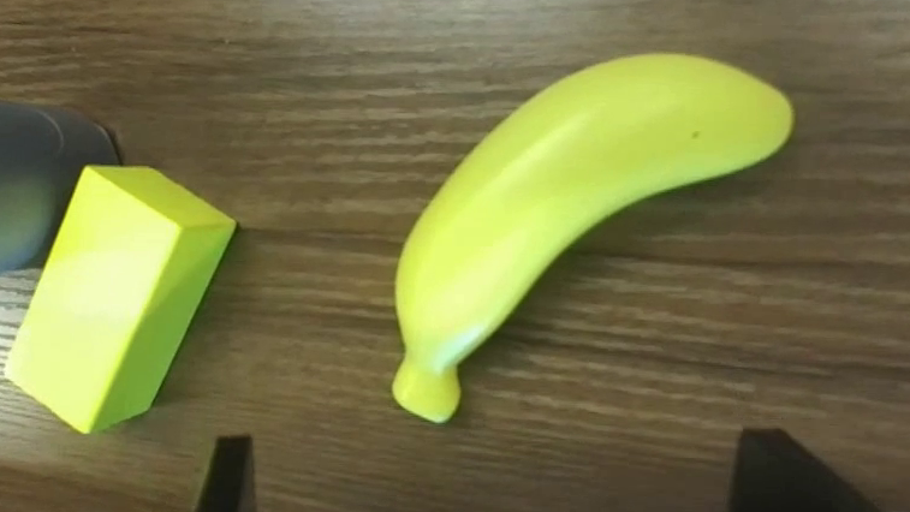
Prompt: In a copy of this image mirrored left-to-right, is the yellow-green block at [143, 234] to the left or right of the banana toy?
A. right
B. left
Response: A

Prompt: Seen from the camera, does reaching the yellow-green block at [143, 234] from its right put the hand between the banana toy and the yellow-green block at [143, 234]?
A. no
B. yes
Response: B

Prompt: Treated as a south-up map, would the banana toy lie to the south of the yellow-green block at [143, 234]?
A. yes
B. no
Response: A

